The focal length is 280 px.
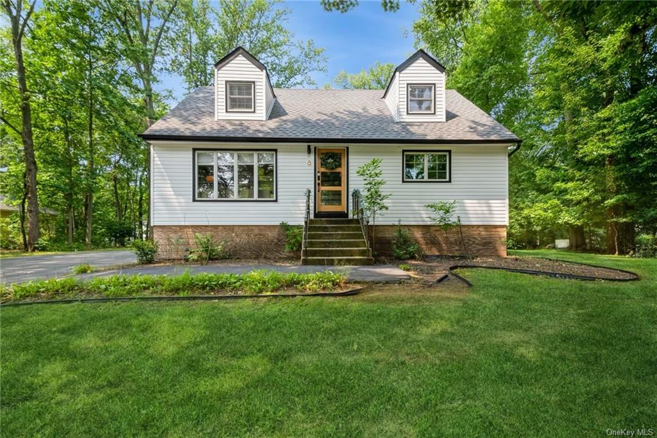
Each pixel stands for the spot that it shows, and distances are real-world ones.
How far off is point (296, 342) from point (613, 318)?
4.06 m

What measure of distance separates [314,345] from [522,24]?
20497 millimetres

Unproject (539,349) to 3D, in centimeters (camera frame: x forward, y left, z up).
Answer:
(289, -217, -134)

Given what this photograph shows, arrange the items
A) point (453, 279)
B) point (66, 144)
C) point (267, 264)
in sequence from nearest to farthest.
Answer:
point (453, 279), point (267, 264), point (66, 144)

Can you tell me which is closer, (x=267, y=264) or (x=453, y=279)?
(x=453, y=279)

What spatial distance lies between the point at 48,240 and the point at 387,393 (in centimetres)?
2079

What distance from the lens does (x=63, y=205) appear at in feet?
56.2

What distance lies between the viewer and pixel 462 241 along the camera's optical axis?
9422 millimetres

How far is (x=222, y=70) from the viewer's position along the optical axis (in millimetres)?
9922

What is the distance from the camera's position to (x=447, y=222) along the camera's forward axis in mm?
9195

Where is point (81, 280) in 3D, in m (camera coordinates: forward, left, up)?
(5.14, 4.51, -1.13)

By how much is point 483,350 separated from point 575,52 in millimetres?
14266

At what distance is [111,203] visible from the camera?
23.0m

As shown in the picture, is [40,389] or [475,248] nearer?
[40,389]

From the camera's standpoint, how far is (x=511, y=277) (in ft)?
18.4

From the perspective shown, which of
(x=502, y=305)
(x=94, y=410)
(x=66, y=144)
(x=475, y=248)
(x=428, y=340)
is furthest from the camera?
(x=66, y=144)

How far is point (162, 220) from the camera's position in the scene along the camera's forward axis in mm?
8859

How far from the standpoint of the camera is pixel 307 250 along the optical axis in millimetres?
7543

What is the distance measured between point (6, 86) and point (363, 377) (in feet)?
63.2

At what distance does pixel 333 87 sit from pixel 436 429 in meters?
30.5

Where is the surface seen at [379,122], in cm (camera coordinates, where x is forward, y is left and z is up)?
(1019, -184, 347)

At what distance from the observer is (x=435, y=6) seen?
639cm

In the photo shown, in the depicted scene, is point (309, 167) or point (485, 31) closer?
point (309, 167)
